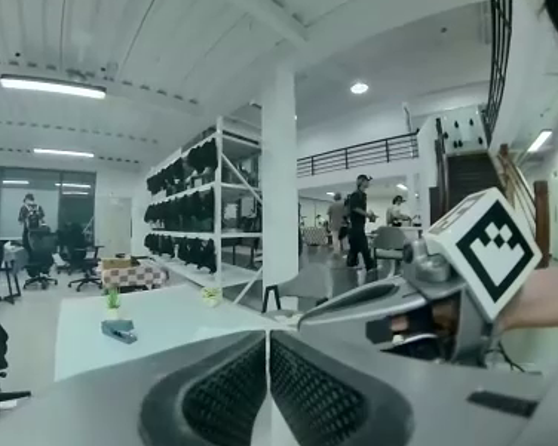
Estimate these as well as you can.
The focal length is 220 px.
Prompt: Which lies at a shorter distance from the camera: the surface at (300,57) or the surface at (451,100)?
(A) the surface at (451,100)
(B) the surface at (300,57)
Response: (B) the surface at (300,57)

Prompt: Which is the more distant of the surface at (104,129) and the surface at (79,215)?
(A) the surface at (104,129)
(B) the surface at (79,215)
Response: (B) the surface at (79,215)

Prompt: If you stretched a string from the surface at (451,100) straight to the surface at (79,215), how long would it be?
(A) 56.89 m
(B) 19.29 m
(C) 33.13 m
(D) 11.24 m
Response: (D) 11.24 m

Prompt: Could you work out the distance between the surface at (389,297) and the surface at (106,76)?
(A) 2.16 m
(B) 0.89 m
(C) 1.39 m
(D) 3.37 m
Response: (D) 3.37 m

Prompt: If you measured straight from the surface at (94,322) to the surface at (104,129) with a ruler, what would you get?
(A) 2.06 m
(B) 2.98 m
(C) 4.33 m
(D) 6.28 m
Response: (C) 4.33 m

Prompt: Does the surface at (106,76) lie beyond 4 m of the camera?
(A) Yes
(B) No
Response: (B) No

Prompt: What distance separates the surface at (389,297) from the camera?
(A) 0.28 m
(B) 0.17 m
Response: (B) 0.17 m

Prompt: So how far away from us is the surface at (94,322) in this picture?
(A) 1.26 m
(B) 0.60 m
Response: (B) 0.60 m

